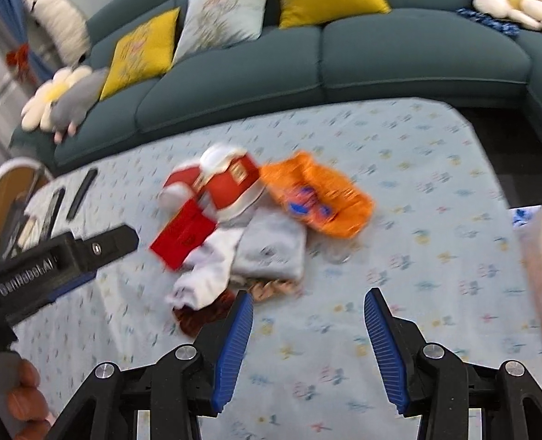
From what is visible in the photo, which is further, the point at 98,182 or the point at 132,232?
the point at 98,182

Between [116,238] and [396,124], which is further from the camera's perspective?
[396,124]

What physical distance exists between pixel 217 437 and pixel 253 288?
0.166 m

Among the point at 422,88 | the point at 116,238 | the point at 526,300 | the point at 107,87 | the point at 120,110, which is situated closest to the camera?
the point at 116,238

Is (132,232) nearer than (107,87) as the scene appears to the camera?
Yes

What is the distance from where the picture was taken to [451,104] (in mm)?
730

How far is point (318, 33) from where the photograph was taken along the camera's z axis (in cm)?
86.6

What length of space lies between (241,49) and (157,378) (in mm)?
1060

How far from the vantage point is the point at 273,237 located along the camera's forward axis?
12.59 inches

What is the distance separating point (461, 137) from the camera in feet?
1.114

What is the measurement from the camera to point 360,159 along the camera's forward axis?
372mm

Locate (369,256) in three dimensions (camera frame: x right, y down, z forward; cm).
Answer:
(10.3, 3.8, 28.7)

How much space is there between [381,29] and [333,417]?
0.996 meters

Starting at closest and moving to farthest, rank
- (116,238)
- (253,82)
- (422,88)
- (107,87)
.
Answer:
(116,238) → (422,88) → (253,82) → (107,87)

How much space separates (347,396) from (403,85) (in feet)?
2.614

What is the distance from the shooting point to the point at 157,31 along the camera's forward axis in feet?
3.541

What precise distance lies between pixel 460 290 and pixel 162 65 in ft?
4.358

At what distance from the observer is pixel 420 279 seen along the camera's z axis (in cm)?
25.3

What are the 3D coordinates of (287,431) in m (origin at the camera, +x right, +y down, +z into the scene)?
(0.009, 0.193, 0.210)

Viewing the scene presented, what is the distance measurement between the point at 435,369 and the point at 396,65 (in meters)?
0.831

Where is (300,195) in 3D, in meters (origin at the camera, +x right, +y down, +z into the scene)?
(0.036, -0.030, 0.349)

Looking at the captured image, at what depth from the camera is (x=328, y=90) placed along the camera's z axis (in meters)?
0.781

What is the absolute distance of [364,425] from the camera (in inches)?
7.57
